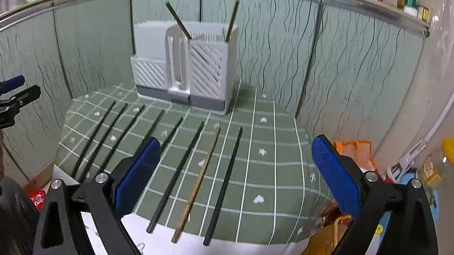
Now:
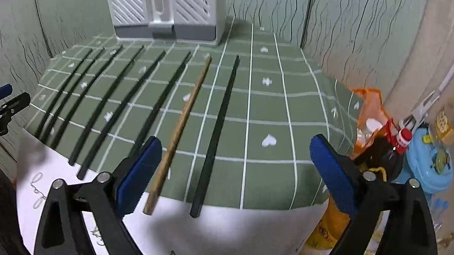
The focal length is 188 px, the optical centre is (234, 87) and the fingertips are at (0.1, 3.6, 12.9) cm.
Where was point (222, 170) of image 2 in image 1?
[225, 217]
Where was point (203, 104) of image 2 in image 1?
[213, 169]
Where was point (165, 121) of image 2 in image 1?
[185, 180]
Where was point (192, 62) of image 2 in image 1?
[205, 131]
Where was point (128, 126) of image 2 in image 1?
[157, 181]
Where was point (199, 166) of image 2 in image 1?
[210, 214]
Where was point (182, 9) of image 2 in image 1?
[197, 84]
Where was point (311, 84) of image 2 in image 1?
[297, 154]
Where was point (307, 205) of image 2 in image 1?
[283, 242]
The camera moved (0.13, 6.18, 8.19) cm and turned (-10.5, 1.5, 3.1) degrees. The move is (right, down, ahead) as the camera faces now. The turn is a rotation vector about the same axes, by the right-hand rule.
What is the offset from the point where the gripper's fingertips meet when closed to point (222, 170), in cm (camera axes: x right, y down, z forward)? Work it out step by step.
Match in image 1: (225, 217)
Lens distortion: too large to triangulate
Estimated depth ≈ 16.0 cm
Right of the camera ≈ -1.2 cm
Down from the camera ≈ 7.6 cm
Offset = (right, down, depth) − fingertips = (-1.2, 7.6, 16.0) − (0.1, 3.6, 12.9) = (-1.3, 4.0, 3.1) cm
Would closing now pinch that exact spot? no
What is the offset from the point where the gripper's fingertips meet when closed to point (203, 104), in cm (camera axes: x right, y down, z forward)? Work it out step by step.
Match in image 1: (213, 169)
Lens distortion: too large to triangulate
Estimated depth ≈ 22.4 cm
Right of the camera = (x − centre x) × depth ÷ focal length = (203 − 234) × 22.4 ÷ 188 = -3.7 cm
Down from the camera = (y − centre y) × depth ÷ focal length = (104 − 87) × 22.4 ÷ 188 = 2.0 cm
Offset = (right, down, depth) − fingertips = (-3.7, 2.0, 22.4) − (0.1, 3.6, 12.9) = (-3.8, -1.6, 9.5) cm
Would closing now pinch that exact spot? no
